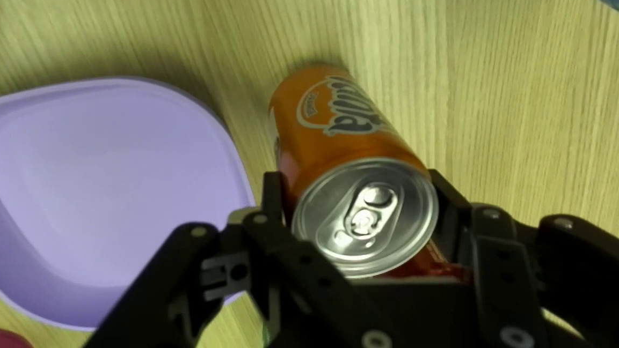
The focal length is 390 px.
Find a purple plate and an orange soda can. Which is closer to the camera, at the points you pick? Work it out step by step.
Purple plate: pixel (83, 163), depth ≈ 25.0 cm
Orange soda can: pixel (359, 204), depth ≈ 14.4 cm
Comparison: 14.4 < 25.0
Closer to the camera: orange soda can
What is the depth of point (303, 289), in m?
0.082
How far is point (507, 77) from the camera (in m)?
0.245
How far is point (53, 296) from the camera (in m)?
0.287
